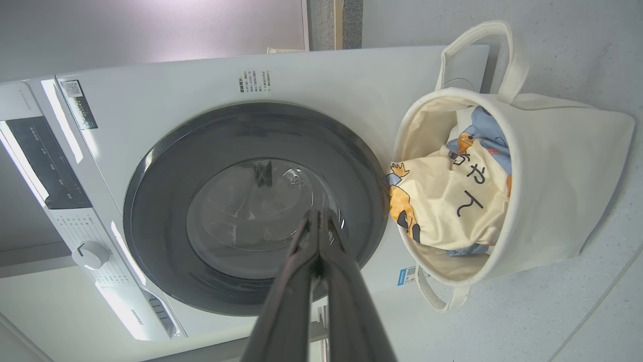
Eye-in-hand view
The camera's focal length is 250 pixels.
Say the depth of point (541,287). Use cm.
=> 45.1
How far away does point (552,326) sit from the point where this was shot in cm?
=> 43.5
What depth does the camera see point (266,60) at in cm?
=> 37.2
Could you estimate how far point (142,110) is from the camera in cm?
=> 36.6
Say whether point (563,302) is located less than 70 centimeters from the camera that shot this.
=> yes
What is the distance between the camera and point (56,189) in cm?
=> 39.6
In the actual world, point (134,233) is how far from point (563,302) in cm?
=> 74.3
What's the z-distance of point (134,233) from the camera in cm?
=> 41.2
